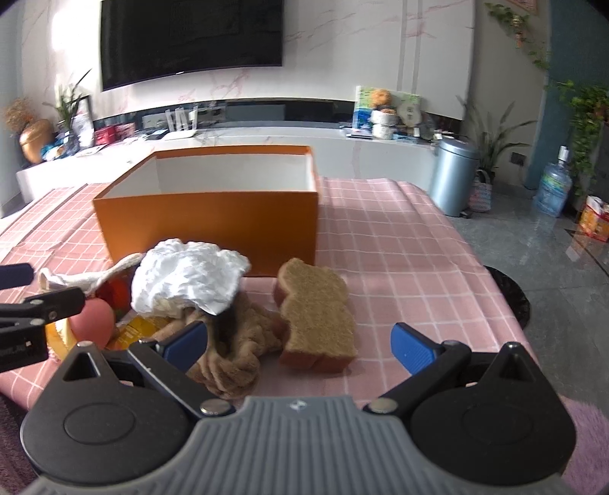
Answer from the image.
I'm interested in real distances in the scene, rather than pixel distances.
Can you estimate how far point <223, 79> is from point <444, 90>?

Roughly 1.378 meters

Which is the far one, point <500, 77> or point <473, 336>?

Point <500, 77>

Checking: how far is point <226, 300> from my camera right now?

Roughly 0.225 meters

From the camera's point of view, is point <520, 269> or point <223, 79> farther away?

Point <223, 79>

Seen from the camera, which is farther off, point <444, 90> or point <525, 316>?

Point <444, 90>

